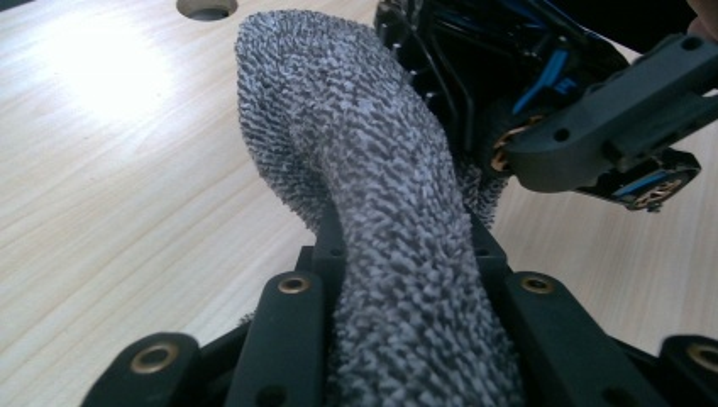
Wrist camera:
**From the camera's viewpoint, is the spot at pixel 652,219 closer in than the spot at pixel 241,275?**
no

**Given the spot at pixel 36,153 and the spot at pixel 288,53, return the one farther from the camera.**
The spot at pixel 36,153 is the farther one.

**I need the actual distance from the spot at pixel 288,53 to the spot at pixel 668,100, not the on-screen one. Give it in m.**
Approximately 0.088 m.

**Give me the depth of the spot at pixel 87,53. Give it in m.**
Close to 0.261 m.

**Depth reading at the spot at pixel 105,197, in m?**
Estimated at 0.204 m.

**is the spot at pixel 668,100 closer than 0.1 m to the camera**
yes

